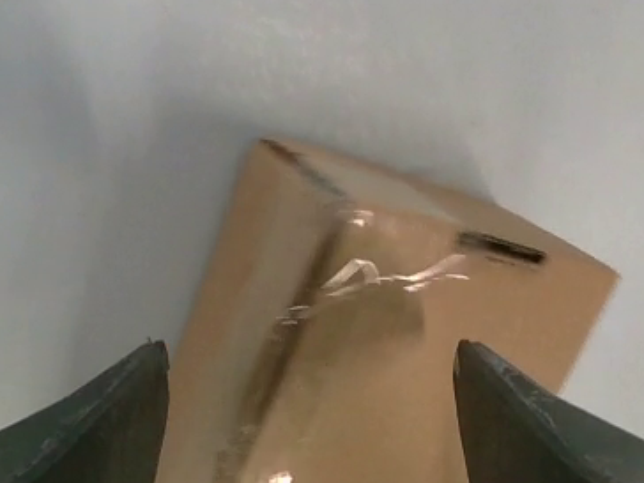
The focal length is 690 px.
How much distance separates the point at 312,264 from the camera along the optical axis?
13.6 centimetres

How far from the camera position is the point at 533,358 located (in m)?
0.18

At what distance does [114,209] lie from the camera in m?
0.17

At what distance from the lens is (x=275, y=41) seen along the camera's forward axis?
0.17 m

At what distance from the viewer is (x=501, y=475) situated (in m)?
0.11

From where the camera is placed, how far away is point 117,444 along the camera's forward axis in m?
0.11

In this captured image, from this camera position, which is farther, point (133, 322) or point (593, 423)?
point (133, 322)

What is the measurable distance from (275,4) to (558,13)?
3.47 inches

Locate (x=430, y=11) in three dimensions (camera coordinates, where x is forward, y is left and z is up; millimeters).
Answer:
(186, -29, 61)

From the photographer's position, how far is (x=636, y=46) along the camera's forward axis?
22.2cm

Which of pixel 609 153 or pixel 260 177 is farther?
pixel 609 153

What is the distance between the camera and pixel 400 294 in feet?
0.48

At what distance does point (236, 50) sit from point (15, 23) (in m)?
0.05

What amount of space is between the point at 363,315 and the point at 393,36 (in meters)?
0.08

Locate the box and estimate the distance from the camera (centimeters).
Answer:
(347, 420), 15.4 centimeters

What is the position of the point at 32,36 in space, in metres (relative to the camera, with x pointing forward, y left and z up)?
(0.147, 0.061, 0.043)

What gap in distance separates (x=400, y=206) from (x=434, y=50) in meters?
0.07

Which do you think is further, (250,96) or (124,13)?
(250,96)
